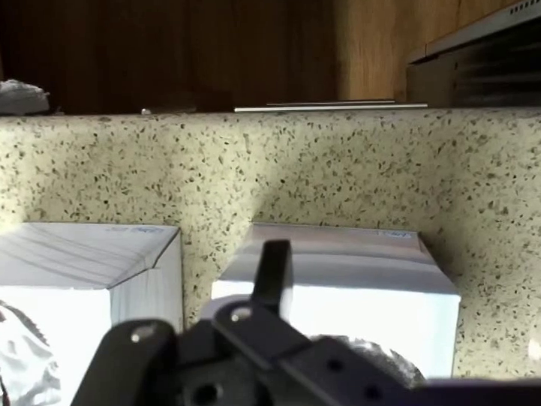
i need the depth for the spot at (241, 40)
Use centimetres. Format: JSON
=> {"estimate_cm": 119.7}
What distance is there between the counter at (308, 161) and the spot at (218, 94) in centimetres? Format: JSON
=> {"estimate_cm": 88.2}
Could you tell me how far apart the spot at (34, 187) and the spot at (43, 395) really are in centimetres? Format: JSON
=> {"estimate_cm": 16.6}
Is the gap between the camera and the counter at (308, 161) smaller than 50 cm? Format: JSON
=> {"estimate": true}
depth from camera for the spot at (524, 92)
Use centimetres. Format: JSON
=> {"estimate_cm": 43.2}
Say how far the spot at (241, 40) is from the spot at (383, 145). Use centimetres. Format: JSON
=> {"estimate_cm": 89.1}
